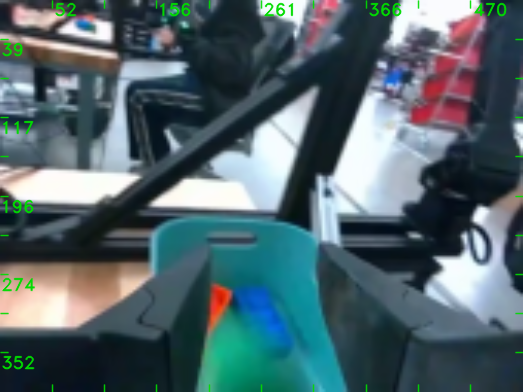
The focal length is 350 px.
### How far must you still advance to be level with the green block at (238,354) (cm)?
Looks like 12.3 centimetres.

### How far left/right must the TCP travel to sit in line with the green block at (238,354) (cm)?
About 0.8 centimetres left.

